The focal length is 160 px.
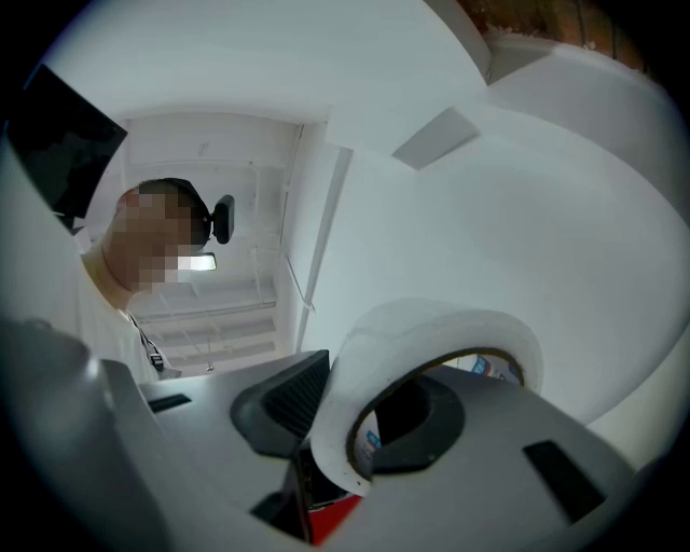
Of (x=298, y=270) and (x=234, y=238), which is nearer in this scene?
(x=298, y=270)

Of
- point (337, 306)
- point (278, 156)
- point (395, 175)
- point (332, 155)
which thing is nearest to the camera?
point (395, 175)

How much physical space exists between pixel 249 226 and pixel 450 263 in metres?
2.352

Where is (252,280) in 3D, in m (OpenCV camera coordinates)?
(-1.746, 0.142, 2.809)

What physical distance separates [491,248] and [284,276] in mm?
2239

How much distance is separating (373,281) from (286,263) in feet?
5.100

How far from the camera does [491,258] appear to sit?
0.358 metres

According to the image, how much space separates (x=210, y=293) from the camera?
2503 mm

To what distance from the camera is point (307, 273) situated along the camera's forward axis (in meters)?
1.472

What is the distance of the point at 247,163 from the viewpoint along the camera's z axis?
1338 mm

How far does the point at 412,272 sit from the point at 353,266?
0.420 metres

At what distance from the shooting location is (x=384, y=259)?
0.737 m

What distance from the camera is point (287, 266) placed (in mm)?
2021

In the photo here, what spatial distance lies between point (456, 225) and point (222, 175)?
215.1 centimetres

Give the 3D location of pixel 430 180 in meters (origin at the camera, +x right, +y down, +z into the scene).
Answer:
(0.293, -0.321, 0.483)

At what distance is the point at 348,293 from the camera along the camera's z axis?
104.3 centimetres

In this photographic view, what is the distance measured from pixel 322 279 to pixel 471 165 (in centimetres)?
123.1

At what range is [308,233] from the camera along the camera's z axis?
1.340 m

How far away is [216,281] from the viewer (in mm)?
2427

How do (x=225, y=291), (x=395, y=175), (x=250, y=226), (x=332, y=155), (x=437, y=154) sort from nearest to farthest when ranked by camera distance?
(x=437, y=154), (x=395, y=175), (x=332, y=155), (x=250, y=226), (x=225, y=291)

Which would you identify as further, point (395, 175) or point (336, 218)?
point (336, 218)

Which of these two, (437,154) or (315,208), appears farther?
(315,208)

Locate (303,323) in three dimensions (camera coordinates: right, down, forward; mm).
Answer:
(-536, 639, 1965)
